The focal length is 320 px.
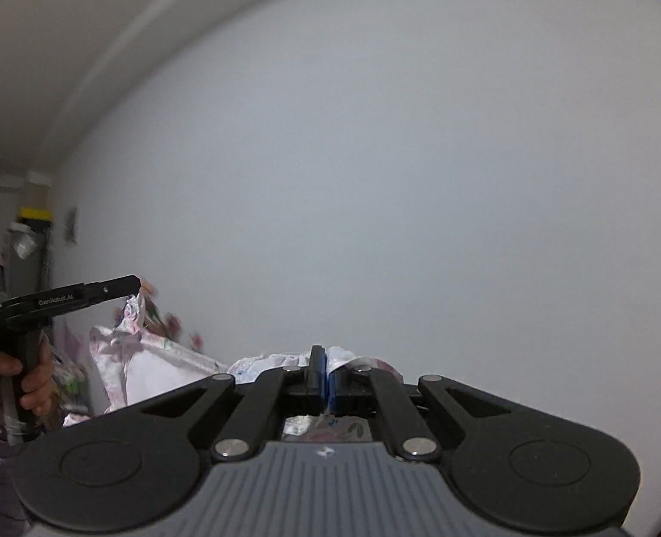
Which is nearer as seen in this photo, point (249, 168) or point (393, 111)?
point (393, 111)

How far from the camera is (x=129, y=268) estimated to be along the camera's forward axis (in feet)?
4.654

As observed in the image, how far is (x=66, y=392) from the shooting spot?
5.114 feet

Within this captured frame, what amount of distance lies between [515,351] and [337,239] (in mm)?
545

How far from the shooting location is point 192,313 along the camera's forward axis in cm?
114.3

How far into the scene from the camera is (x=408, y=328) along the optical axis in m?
0.770

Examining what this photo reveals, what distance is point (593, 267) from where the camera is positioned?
0.559 metres

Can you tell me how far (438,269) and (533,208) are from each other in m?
0.279

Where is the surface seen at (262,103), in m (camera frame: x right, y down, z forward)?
(-0.244, -0.599, 1.045)

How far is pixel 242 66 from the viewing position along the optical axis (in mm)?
1116

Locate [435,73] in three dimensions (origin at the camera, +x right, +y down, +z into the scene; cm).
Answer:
(29.4, -55.2, 75.7)

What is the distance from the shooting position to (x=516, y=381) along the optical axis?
0.632 m

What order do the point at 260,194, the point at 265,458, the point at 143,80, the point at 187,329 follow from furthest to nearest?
the point at 143,80, the point at 187,329, the point at 260,194, the point at 265,458

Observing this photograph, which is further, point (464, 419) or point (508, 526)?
point (464, 419)

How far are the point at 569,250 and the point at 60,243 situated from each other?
3378 millimetres

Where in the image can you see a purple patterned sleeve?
(0,479)

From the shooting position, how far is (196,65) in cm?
128.1

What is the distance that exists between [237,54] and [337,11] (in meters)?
0.482
